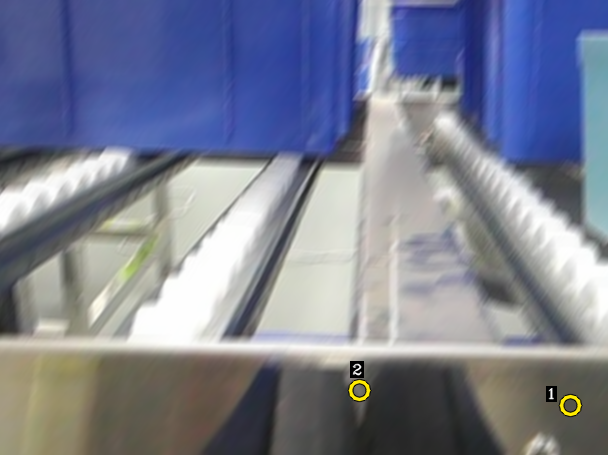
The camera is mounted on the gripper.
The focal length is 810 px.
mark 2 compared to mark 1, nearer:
mark 2
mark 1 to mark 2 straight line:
4 inches
